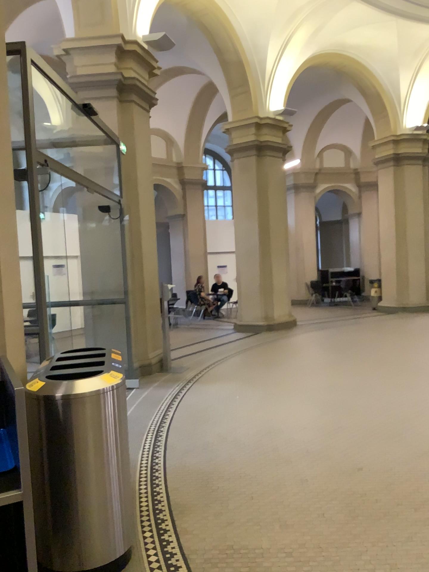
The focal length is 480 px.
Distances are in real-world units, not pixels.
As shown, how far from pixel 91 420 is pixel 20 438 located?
718 millimetres

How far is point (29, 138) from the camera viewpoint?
306 cm

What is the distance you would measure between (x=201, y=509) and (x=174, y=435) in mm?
1350

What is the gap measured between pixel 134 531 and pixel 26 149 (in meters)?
2.36

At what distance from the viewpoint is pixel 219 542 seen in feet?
8.75

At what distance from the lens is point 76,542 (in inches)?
91.8

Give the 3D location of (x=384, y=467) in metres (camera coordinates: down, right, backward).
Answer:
(1.34, 1.24, -3.51)

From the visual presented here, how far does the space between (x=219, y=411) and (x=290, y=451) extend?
1.22m

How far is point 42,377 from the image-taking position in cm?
265

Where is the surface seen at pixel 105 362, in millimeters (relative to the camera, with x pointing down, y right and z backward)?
(503, -715, -3105)

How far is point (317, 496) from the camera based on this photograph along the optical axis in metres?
3.13

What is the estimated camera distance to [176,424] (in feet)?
15.2

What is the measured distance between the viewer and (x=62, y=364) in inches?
115

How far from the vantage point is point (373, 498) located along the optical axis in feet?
10.1

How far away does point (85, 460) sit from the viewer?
7.68ft

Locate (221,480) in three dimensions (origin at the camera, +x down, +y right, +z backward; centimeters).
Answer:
(140, 4, -342)
